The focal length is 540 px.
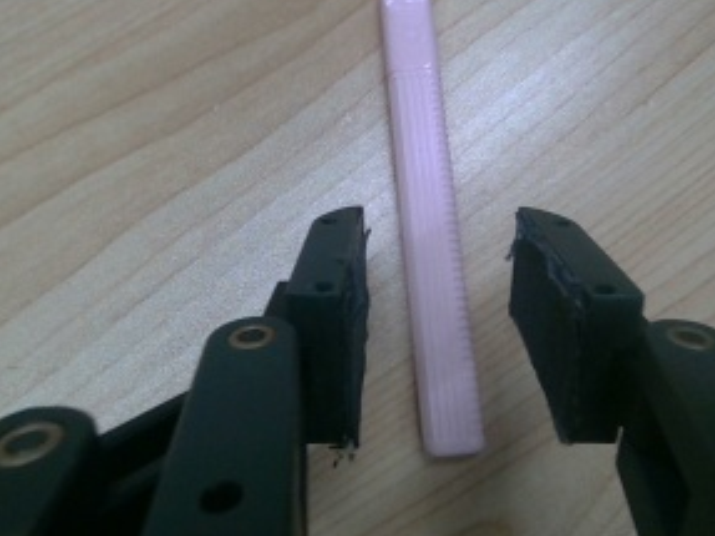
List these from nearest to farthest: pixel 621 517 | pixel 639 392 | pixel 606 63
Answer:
pixel 639 392 → pixel 621 517 → pixel 606 63

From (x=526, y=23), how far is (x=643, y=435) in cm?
10.8

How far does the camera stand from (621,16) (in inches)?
5.33

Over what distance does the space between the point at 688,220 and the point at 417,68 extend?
75 millimetres

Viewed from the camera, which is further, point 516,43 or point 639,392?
point 516,43

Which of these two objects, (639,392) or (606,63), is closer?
(639,392)

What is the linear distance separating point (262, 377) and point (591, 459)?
8.3 centimetres

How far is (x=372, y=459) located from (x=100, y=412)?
0.058 m

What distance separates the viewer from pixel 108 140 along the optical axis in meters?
0.132

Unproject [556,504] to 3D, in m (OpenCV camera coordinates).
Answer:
(0.043, 0.051, 0.112)

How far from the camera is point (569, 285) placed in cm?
7.7

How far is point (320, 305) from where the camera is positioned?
0.077m

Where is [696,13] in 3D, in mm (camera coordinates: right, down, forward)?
(90, -68, 135)

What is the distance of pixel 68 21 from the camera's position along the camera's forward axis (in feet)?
0.454

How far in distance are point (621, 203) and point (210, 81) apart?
104 millimetres

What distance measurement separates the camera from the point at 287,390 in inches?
2.54

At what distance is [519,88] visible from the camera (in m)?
0.132

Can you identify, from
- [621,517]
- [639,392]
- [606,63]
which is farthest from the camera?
[606,63]

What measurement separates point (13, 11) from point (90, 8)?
0.060 ft

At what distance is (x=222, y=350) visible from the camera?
72 millimetres

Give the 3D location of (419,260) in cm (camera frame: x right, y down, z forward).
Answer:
(1.4, -0.2, 12.2)

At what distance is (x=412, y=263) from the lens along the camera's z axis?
122 mm

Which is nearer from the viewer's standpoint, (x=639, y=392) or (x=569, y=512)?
(x=639, y=392)
